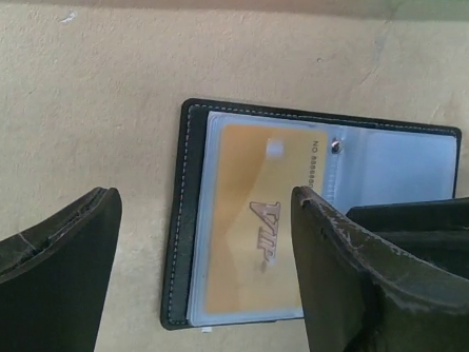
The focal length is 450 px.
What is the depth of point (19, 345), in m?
0.075
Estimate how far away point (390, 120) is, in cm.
23.4
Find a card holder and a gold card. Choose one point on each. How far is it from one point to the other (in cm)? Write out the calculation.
Card holder: pixel (379, 161), depth: about 22.5 cm
Gold card: pixel (271, 159), depth: about 20.9 cm
Gap in the image plane: about 5.6 cm
Depth gap = 22.5 - 20.9 = 1.6 cm
Distance = sqrt(gap in the image plane^2 + depth gap^2) = sqrt(5.6^2 + 1.6^2) = 5.8 cm
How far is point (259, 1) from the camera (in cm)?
21.0
